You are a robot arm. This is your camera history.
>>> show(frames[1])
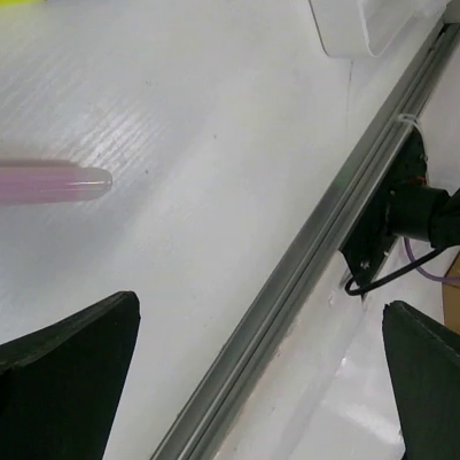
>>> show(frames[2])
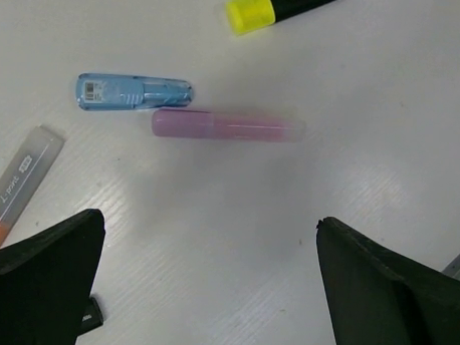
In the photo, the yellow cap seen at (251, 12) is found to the right of the gripper.
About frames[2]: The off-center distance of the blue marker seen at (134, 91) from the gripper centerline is six centimetres to the left.
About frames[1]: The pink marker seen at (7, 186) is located thirteen centimetres from the end effector's fingertips.
